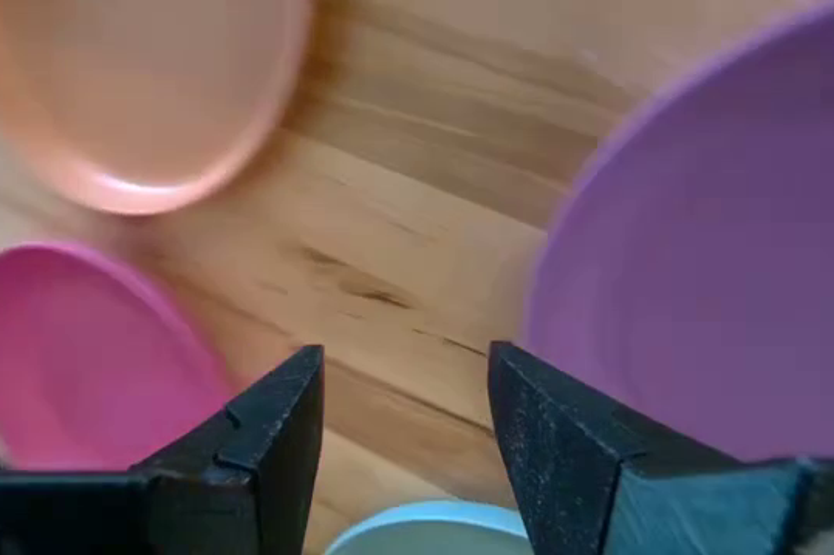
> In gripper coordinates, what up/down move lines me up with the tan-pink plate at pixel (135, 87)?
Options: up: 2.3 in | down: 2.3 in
up: 2.3 in
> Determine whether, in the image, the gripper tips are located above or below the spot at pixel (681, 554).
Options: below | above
above
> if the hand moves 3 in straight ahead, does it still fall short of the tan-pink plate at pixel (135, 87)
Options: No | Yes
Yes
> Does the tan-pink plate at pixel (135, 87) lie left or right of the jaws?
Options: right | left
left
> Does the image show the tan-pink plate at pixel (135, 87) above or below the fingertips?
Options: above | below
above
